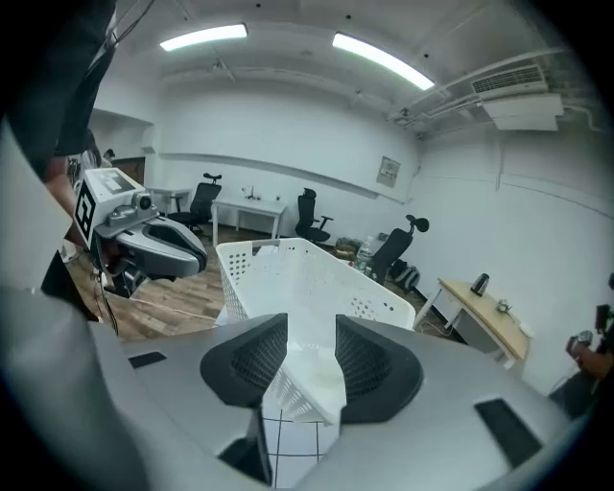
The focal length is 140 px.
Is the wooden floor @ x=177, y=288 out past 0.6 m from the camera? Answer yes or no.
yes
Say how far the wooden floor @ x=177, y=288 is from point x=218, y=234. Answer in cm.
159.7 cm
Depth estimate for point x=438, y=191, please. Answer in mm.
2006 mm
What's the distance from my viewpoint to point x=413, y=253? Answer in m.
2.458 m
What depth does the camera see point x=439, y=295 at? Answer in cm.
176.4 cm
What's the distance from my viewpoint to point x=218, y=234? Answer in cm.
257.1 cm
